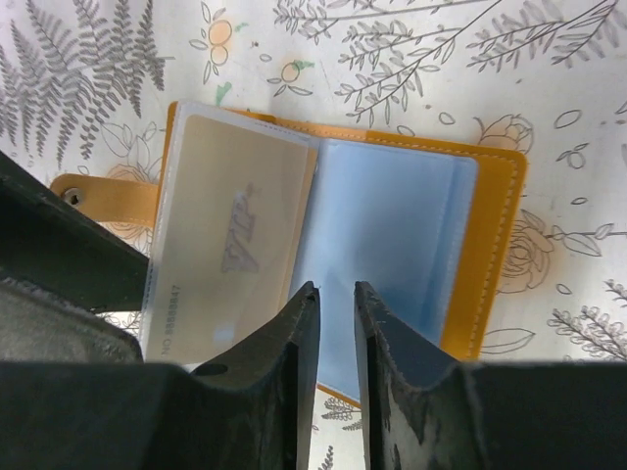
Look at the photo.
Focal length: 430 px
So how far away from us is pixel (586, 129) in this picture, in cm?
13.2 cm

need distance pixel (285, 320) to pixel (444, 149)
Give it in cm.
8.3 cm

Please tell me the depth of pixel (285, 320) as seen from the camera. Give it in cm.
10.5 cm

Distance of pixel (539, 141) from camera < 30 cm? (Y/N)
Y

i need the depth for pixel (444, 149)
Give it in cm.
14.5 cm

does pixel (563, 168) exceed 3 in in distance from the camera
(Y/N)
Y

